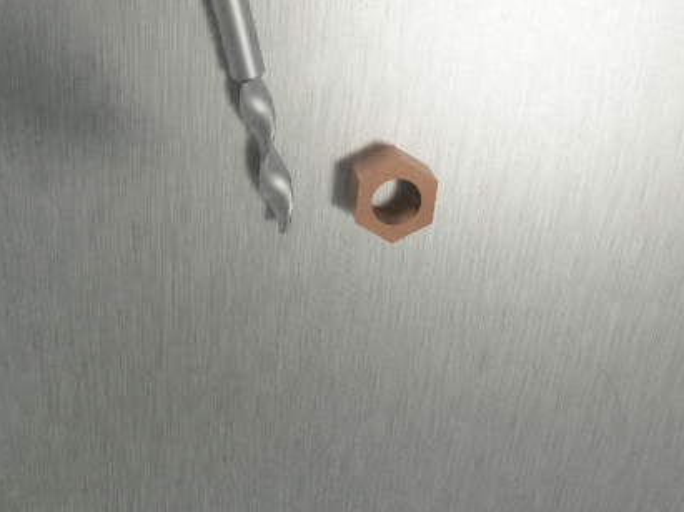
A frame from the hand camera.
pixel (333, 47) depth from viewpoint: 10.7 in
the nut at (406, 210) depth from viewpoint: 11.6 in
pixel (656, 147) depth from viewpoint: 12.1 in
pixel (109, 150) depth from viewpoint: 10.9 in
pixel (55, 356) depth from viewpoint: 12.1 in
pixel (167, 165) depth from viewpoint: 11.1 in
